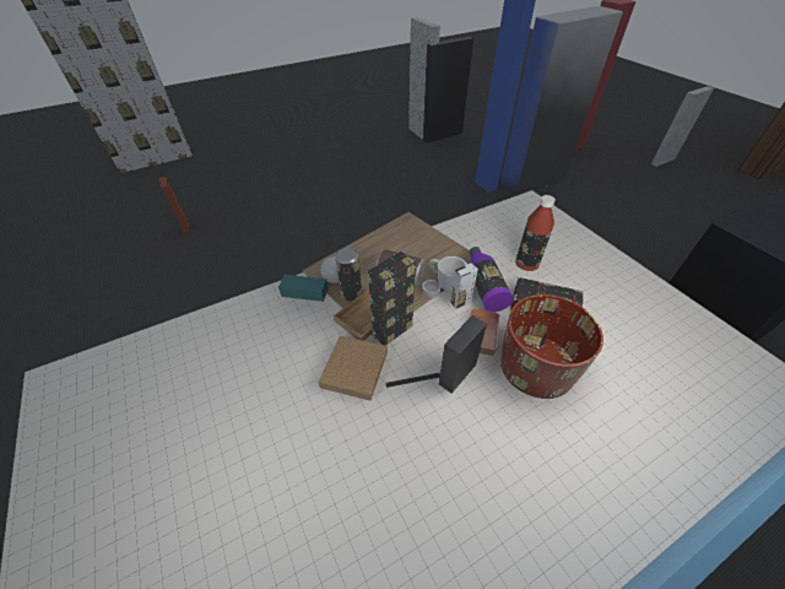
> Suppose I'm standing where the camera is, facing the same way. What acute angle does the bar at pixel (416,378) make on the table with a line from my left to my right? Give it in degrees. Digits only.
12
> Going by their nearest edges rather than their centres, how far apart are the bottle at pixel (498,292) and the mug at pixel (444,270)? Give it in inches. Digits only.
0.5
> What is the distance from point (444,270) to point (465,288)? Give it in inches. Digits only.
4.8
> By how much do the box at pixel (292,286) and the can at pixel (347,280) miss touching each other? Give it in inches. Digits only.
1.5
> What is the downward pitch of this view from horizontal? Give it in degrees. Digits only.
47
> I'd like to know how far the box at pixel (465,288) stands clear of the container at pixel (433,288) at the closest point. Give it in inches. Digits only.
1.5
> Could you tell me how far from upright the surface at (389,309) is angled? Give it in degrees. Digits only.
0
